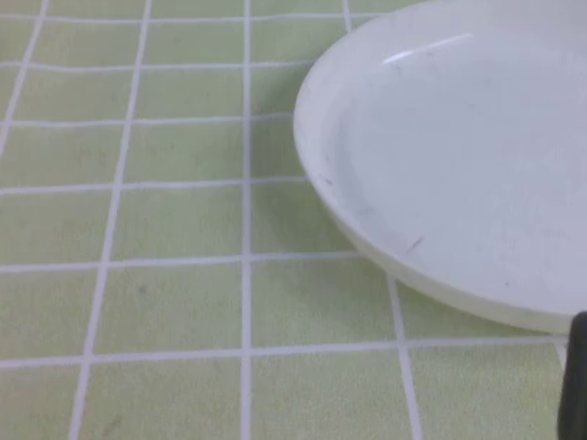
Which object, the surface at 128,235 or the surface at 492,425, has more distance to the camera?
A: the surface at 128,235 B: the surface at 492,425
Answer: A: the surface at 128,235
In this picture, how far from the camera is the surface at 496,165?
A: 33 centimetres B: 92 centimetres C: 55 centimetres
Answer: A: 33 centimetres
For this image, determine the depth of the surface at 96,126.
A: 58 centimetres B: 22 centimetres C: 36 centimetres
Answer: C: 36 centimetres
What's the length of the vector from the surface at 346,128 to the surface at 128,235?
A: 16 centimetres B: 10 centimetres
Answer: B: 10 centimetres
What's the depth to the surface at 346,128?
A: 34 centimetres B: 17 centimetres
Answer: A: 34 centimetres
I'd like the distance from the camera to the surface at 398,84.
A: 56 centimetres B: 37 centimetres
Answer: B: 37 centimetres
